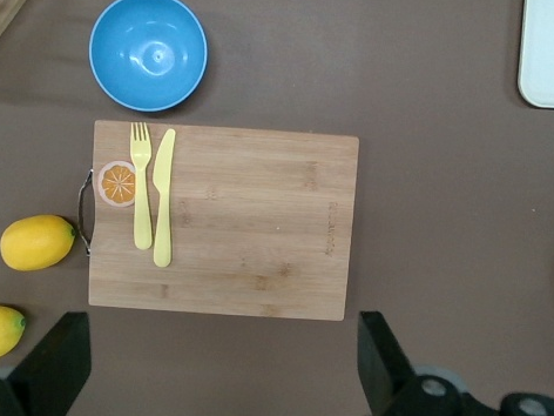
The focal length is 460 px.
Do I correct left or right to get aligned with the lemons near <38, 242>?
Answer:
Left
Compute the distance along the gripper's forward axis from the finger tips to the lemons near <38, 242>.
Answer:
36.0 cm
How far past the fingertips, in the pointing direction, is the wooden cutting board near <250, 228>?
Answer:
40.5 cm
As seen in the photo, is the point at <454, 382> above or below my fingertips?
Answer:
Below
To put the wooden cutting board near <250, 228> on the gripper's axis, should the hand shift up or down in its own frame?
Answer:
Down
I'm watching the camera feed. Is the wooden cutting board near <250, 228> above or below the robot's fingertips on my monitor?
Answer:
Above
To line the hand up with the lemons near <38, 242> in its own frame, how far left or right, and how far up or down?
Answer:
Left by 24.3 cm and down by 7.8 cm
